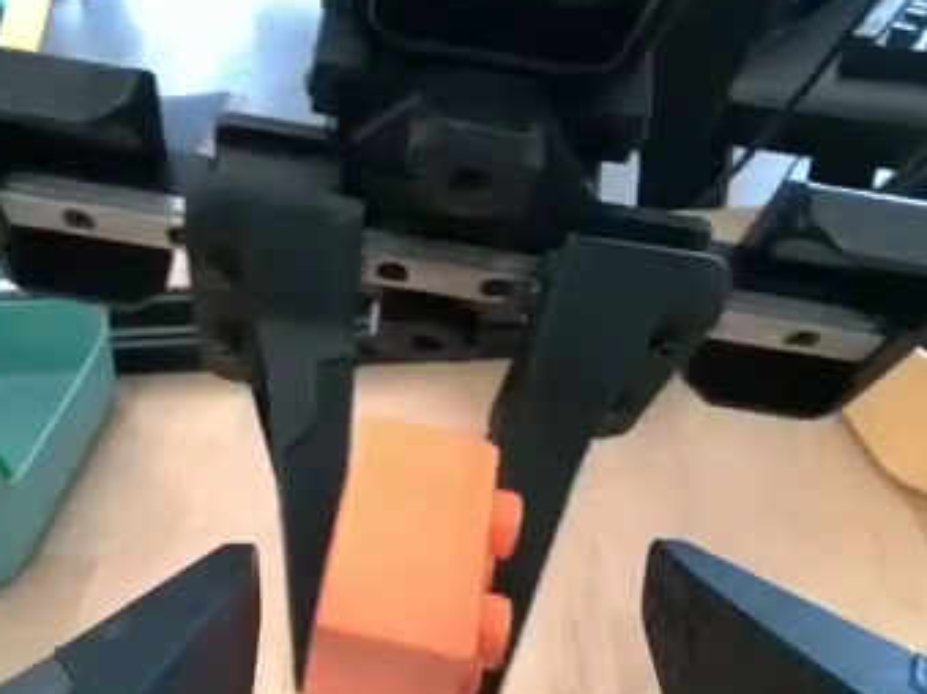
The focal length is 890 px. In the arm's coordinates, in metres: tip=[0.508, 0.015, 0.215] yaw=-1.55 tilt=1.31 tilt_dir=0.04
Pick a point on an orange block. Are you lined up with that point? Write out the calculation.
Orange block: pixel (411, 624)
Going straight down, the gripper lands at: (449, 598)
Offset right in the image: about -0.005 m
Offset up in the image: about -0.005 m
Image right, in the arm's axes = (cos(yaw), sin(yaw)) = (cos(-1.55), sin(-1.55)) = (0.021, -1.000)
Image up, in the arm's axes = (-sin(yaw), cos(yaw)) = (1.000, 0.021)
Move = offset right * image right + offset up * image up = -0.005 * (0.021, -1.000) + (-0.005) * (1.000, 0.021) = (-0.005, 0.005) m
New position = tip + move = (0.508, 0.015) + (-0.005, 0.005) = (0.503, 0.020) m
Length of the move = sqrt((-0.005)^2 + 0.005^2) = 0.007 m
Lined up (within 0.02 m)? 0.007 < 0.02, so yes
